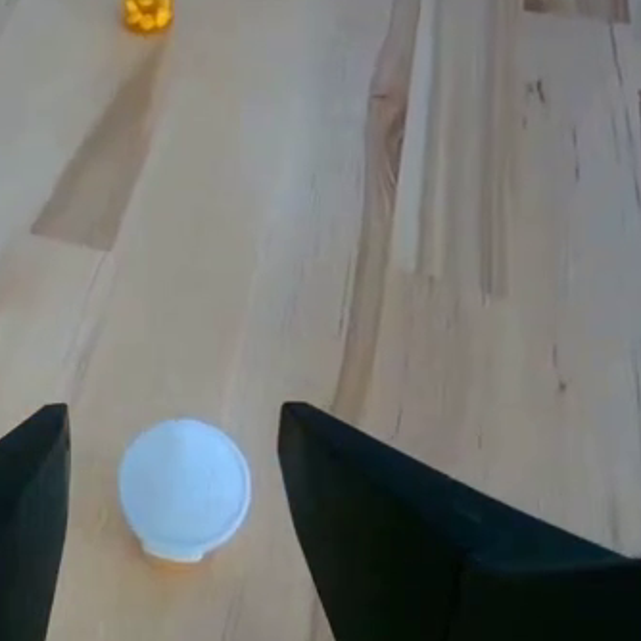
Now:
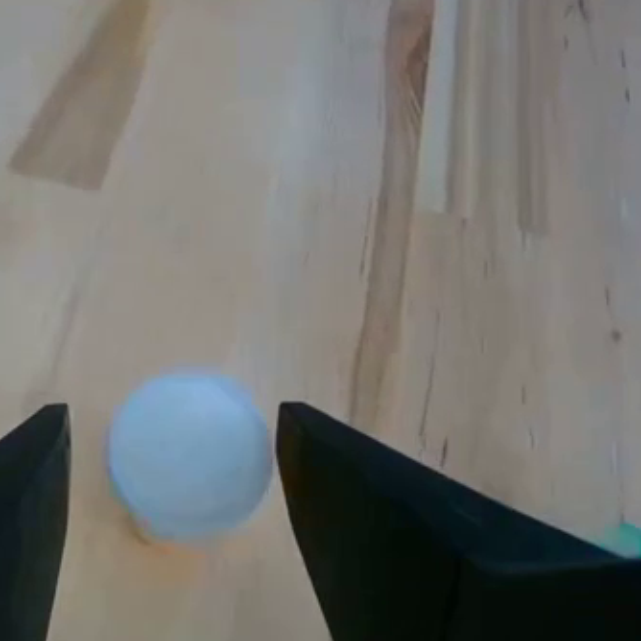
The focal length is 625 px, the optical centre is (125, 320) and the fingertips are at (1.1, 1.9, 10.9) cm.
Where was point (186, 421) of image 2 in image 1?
[183, 456]
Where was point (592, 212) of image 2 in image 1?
[544, 274]
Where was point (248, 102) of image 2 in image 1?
[243, 172]
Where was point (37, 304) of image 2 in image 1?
[56, 350]
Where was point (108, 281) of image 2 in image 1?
[118, 330]
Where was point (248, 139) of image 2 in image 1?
[242, 204]
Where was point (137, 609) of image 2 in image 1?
[137, 620]
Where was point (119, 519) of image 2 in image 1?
[124, 542]
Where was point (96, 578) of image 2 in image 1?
[103, 593]
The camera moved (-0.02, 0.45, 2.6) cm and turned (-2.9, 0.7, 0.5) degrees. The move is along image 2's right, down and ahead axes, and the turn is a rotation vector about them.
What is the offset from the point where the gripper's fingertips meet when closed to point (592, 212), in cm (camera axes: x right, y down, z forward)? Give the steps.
Match in image 1: (544, 274)
Lens distortion: small
Corrected for the turn = (544, 274) rotated by (2.9, -0.7, -0.5) degrees = (535, 239)
Disparity in x = 535 - 592 = -57 px
Pixels from centre = 535 - 125 = 410 px
Depth = (focal length * move right - pixels from centre * move ahead) / disparity = (625 * (-0.02) - 410 * 2.6) / (-57) = (-12.5 - 1066) / (-57) = -1078.5 / (-57) = 18.9 cm
Right of the camera: about 14.3 cm
Down from the camera: about -3.3 cm
Offset = (right, down, depth) - fingertips = (14.3, -3.3, 18.9) - (1.1, 1.9, 10.9) = (13.2, -5.2, 8.0) cm
Between the fingers? no
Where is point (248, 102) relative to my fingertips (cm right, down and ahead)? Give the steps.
Match in image 1: (243, 172)
Lens distortion: small
Corrected for the turn = (243, 172) rotated by (2.9, -0.7, -0.5) degrees = (235, 138)
Disparity in y = 138 - 102 = 36 px
Pixels from centre = 138 - 320 = -182 px
Depth = (focal length * move down - pixels from centre * move ahead) / disparity = (625 * 0.45 - (-182) * 2.6) / 36 = (281.25 - (-473.2)) / 36 = 754.45 / 36 = 21.0 cm
Right of the camera = (x - centre x) * depth / focal length = (248 - 125) * 21.0 / 625 = 4.1 cm
Down from the camera = (y - centre y) * depth / focal length = (102 - 320) * 21.0 / 625 = -7.3 cm
Offset = (right, down, depth) - fingertips = (4.1, -7.3, 21.0) - (1.1, 1.9, 10.9) = (3.0, -9.2, 10.1) cm
Between the fingers? no
